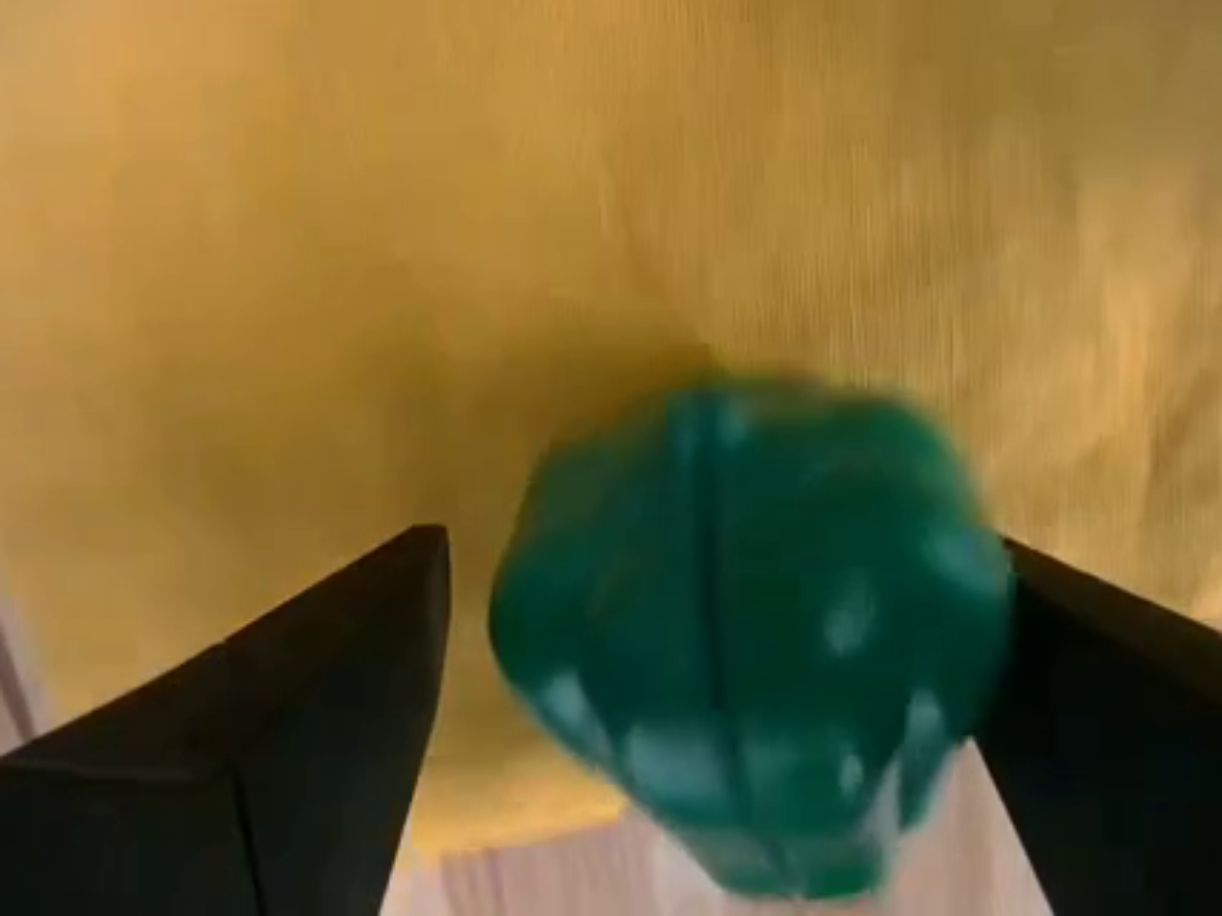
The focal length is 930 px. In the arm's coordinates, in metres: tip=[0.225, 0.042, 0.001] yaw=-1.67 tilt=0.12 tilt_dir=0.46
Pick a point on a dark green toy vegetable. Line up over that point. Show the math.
Dark green toy vegetable: at (745, 634)
Where the gripper would land: (703, 559)
Gap right in the image ≈ 0.002 m
Gap up in the image ≈ 0.008 m (measured parallel to the ground, though from here the point appears below the landing spot)
Image right, in the arm's axes = (cos(yaw), sin(yaw)) = (cos(-1.67), sin(-1.67)) = (-0.099, -0.995)
Image up, in the arm's axes = (-sin(yaw), cos(yaw)) = (0.995, -0.099)
Move = gap right × image right + gap up × image up = 0.002 × (-0.099, -0.995) + 0.008 × (0.995, -0.099) = (0.008, -0.003) m
New position = tip + move = (0.225, 0.042) + (0.008, -0.003) = (0.233, 0.039) m
Distance to move = √(0.008² + (-0.003)²) = 0.009 m
Lined up before moving (within 0.02 m)? 0.009 < 0.02, so yes
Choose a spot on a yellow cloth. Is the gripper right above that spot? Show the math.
Yellow cloth: at (625, 204)
Where the gripper would land: (703, 559)
Gap right in the image ≈ -0.010 m
Gap up in the image ≈ 0.041 m
Image right, in the arm's axes = (cos(yaw), sin(yaw)) = (cos(-1.67), sin(-1.67)) = (-0.099, -0.995)
Image up, in the arm's axes = (-sin(yaw), cos(yaw)) = (0.995, -0.099)
Move = gap right × image right + gap up × image up = -0.010 × (-0.099, -0.995) + 0.041 × (0.995, -0.099) = (0.042, 0.006) m
New position = tip + move = (0.225, 0.042) + (0.042, 0.006) = (0.267, 0.048) m
Distance to move = √(0.042² + 0.006²) = 0.042 m
Lined up (within 0.02 m)? 0.042 ≥ 0.02, so no
